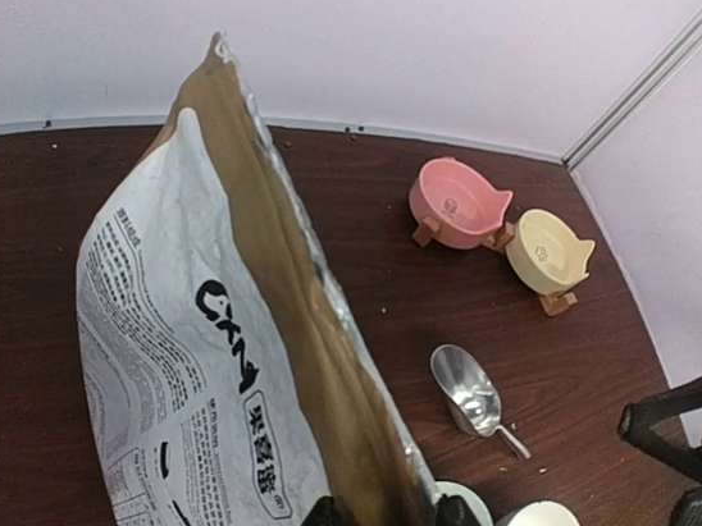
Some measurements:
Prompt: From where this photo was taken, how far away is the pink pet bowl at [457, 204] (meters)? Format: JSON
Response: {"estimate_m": 0.580}

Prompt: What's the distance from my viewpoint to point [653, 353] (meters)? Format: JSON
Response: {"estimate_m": 0.614}

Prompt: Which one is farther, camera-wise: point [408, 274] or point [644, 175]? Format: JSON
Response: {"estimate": "point [644, 175]"}

